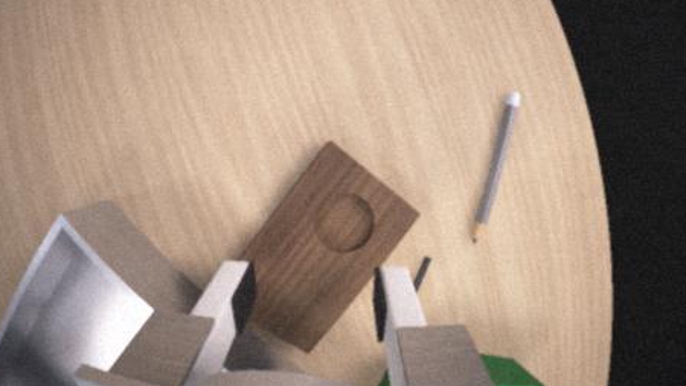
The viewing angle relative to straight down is 12°.
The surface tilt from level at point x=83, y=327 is 0°.
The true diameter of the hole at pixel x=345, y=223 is 3 cm.
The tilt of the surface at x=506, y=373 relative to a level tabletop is 90°.
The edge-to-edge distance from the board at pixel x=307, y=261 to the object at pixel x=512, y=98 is 4 cm.
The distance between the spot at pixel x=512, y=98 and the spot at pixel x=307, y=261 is 14 cm.
